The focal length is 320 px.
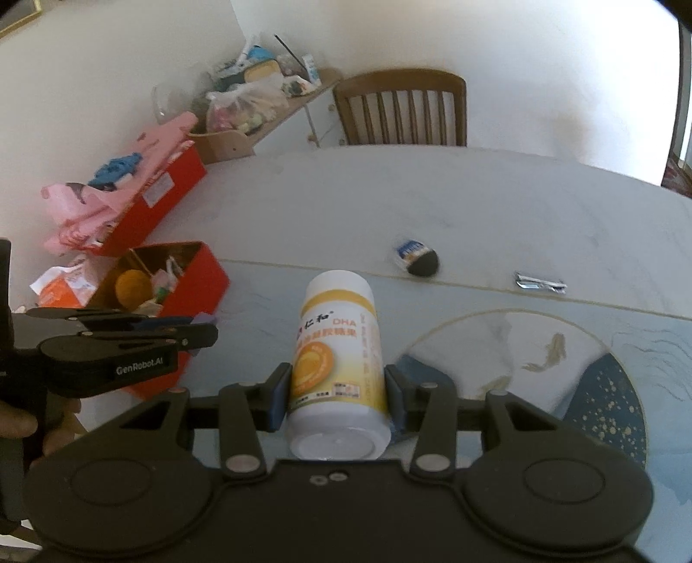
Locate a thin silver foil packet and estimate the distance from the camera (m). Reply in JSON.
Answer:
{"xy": [540, 282], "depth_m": 0.270}

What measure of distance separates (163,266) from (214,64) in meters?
0.869

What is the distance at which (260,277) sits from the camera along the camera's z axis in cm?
37.3

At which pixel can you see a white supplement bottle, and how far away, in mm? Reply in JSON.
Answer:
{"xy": [337, 364], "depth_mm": 121}

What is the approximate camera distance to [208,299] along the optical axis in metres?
0.343

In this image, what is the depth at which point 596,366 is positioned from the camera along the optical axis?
8.06 inches

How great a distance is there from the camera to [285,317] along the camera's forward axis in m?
0.324

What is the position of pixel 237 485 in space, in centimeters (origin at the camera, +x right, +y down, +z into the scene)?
(-1.9, 3.5, 5.0)

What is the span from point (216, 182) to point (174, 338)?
520 millimetres

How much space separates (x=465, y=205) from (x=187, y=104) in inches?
30.55

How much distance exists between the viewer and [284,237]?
41.3cm

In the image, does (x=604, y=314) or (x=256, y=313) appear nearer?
(x=604, y=314)

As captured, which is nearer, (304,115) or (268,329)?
(268,329)

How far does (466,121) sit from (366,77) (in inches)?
14.26

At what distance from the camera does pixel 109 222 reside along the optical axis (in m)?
0.392

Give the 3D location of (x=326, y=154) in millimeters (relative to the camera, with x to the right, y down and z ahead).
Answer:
(-27, -260, 550)

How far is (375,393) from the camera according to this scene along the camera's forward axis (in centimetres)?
11.6

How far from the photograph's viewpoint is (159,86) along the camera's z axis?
609 millimetres

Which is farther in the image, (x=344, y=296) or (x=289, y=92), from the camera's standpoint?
(x=289, y=92)
